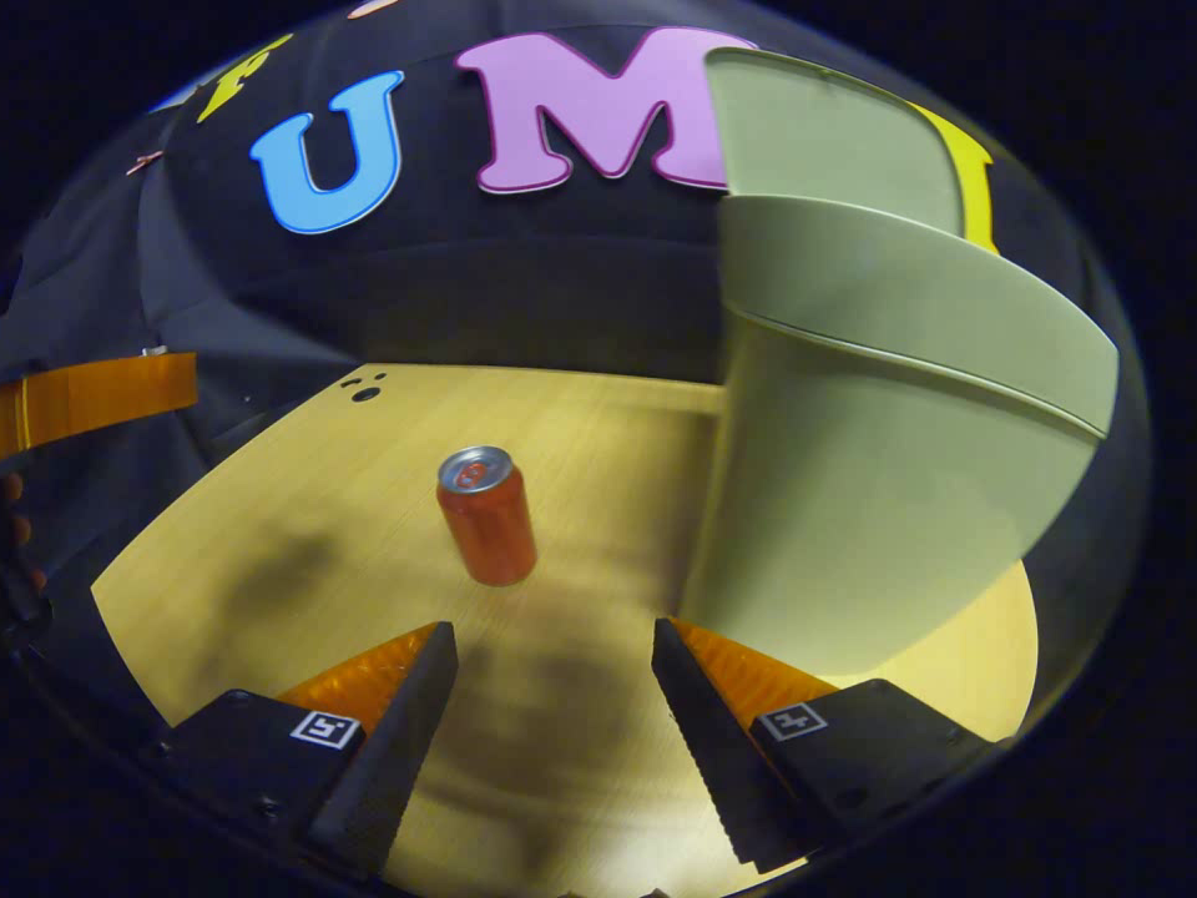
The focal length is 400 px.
Can you estimate how wide the red pop can actually is, in centimetres? Round it. 6 centimeters
Looking at this photo, is the red pop can or the bin farther from where the picture was taken? the red pop can
